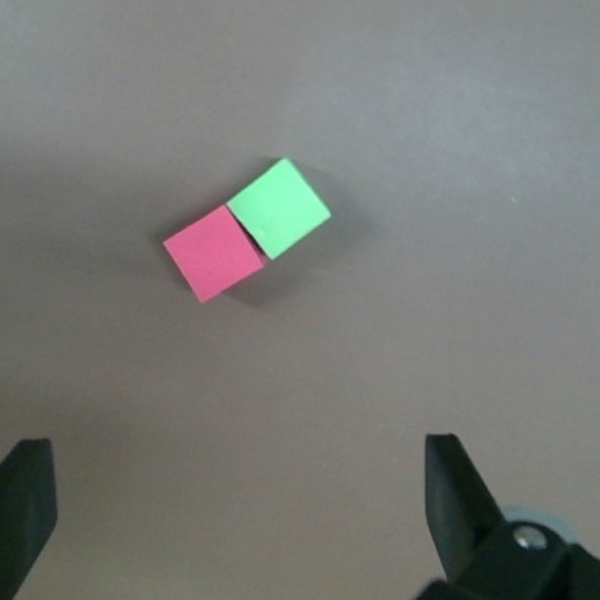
As shown by the wrist cam, the gripper reaches the green cube @ (281, 211) in aim by moving up.
The green cube @ (281, 211) is positioned to the gripper's right.
The arm's lateral step to align the jaws with the pink block @ (211, 251) is 4.3 cm to the left.
To be level with the green cube @ (281, 211), the gripper must still advance 33.7 cm.
Along where the gripper points, the separation between its tips and the pink block @ (211, 251) is 34.2 cm.
